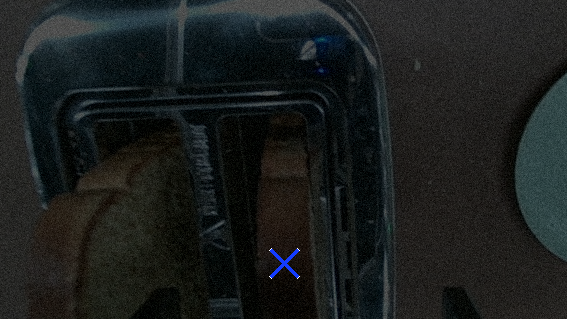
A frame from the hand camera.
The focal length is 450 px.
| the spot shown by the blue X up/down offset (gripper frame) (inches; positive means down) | -0.7 |
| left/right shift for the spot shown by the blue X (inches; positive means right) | -0.3 |
